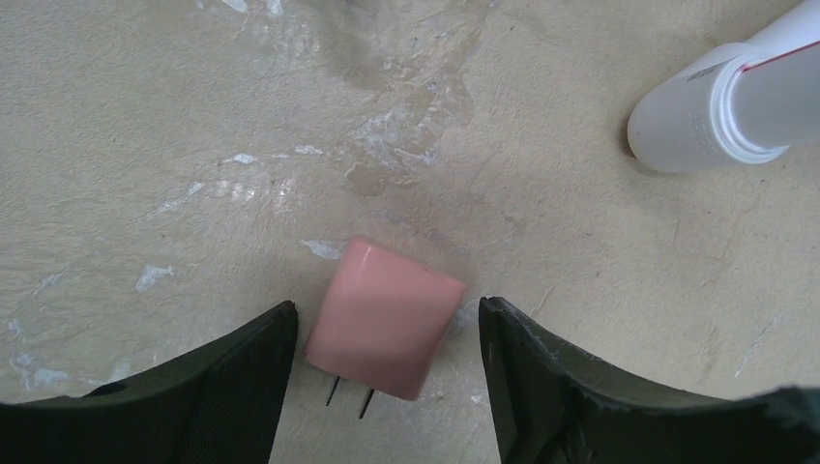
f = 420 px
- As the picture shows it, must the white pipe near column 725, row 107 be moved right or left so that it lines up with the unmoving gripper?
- left
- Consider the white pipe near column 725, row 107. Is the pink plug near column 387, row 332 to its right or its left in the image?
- left
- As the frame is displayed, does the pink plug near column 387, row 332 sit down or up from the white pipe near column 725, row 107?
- down
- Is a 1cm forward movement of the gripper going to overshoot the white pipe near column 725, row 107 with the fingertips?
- no
